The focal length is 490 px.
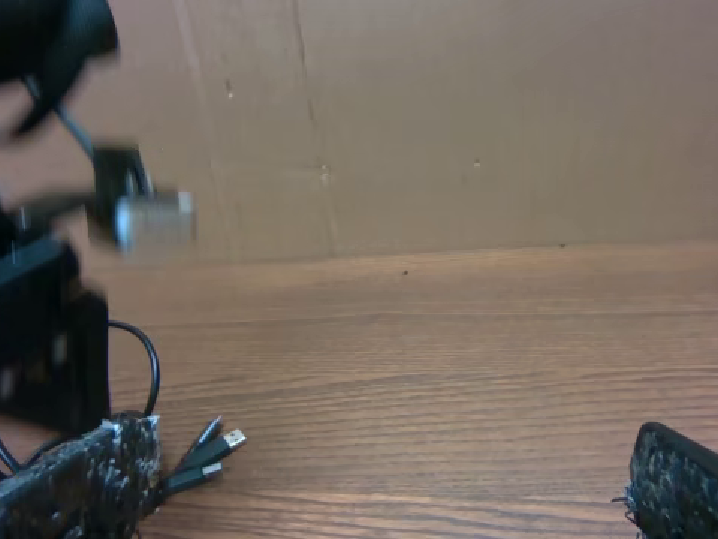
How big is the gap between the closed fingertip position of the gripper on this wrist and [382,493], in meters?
0.237

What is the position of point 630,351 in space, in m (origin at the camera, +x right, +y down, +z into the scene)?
(0.227, 0.068, 0.388)

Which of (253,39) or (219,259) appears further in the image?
(219,259)

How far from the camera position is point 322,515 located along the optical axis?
29.9 centimetres

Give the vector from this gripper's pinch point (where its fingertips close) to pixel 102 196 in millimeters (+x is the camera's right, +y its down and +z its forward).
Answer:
(-132, -70, 151)

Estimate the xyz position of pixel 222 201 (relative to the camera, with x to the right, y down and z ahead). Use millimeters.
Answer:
(-180, -90, 660)

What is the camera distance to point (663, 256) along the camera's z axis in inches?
20.66

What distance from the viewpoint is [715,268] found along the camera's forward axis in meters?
0.486

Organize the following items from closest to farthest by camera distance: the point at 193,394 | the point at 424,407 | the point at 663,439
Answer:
the point at 663,439 < the point at 424,407 < the point at 193,394

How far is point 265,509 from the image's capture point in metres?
0.310

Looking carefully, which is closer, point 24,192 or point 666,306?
point 666,306

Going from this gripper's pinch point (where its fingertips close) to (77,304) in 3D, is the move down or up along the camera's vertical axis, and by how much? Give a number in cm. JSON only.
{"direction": "up", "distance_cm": 2.0}

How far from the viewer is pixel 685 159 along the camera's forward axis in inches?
20.60

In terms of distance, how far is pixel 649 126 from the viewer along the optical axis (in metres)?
0.517

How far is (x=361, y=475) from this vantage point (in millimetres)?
321

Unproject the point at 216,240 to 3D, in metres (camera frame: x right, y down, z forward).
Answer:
(-0.195, -0.040, 0.687)

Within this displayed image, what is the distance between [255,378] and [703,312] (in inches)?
16.22

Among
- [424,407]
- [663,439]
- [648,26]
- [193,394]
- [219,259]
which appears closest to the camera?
[663,439]

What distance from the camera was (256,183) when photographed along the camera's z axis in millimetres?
639

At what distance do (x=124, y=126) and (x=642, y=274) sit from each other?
64.7 cm

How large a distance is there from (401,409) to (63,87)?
29.0 centimetres

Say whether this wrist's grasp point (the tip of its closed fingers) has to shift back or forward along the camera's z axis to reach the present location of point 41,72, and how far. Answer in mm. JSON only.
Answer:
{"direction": "forward", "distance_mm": 99}

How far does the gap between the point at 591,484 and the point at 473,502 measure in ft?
0.239

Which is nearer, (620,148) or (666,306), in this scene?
(666,306)

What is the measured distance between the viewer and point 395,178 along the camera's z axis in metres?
0.601

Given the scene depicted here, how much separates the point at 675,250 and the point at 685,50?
21.8 cm

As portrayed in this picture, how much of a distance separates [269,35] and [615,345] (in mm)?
487
